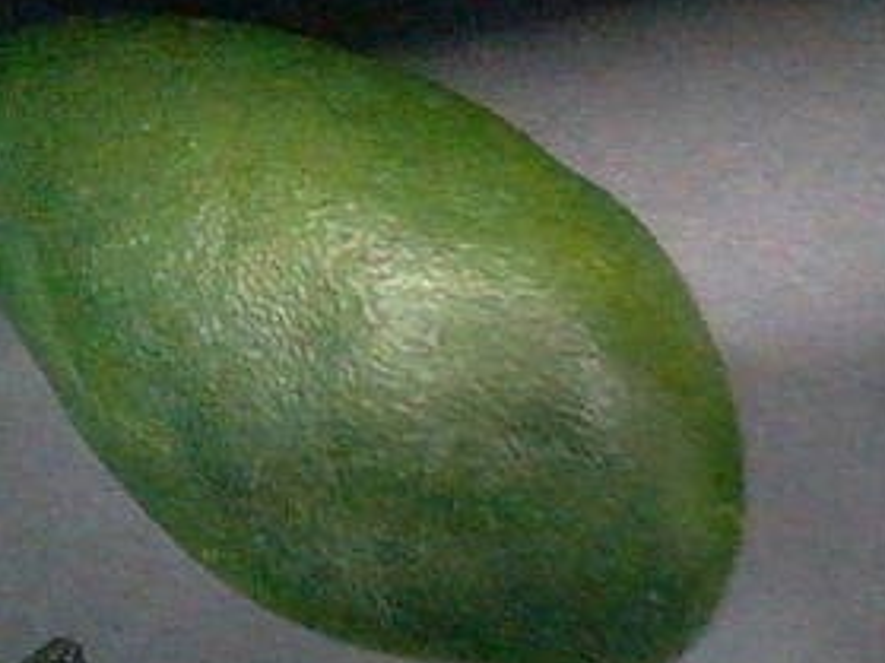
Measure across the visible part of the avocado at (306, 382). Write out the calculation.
Actual size ~ 5.2 cm
Opposite edges: (193, 553), (487, 112)
Size in pixels = sqrt((487 - 193)**2 + (553 - 112)**2) = 530 px
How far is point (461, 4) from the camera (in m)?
0.16
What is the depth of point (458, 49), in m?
0.16
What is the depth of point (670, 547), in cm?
11.7
